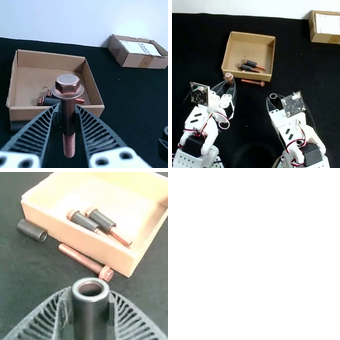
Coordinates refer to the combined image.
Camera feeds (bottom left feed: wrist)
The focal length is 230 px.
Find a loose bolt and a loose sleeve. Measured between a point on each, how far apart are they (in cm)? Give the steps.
Loose bolt: pixel (83, 260), depth ~ 27.0 cm
Loose sleeve: pixel (32, 230), depth ~ 28.3 cm
Difference across the image ~ 7.4 cm
Depth difference = 28.3 - 27.0 = 1.3 cm
Total distance = sqrt(difference across the image**2 + depth difference**2) = sqrt(7.4**2 + 1.3**2) = 7.5 cm
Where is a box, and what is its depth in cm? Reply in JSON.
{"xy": [88, 246], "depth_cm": 26.7}
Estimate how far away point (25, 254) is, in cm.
27.5
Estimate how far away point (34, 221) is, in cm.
29.2
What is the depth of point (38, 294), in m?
0.246
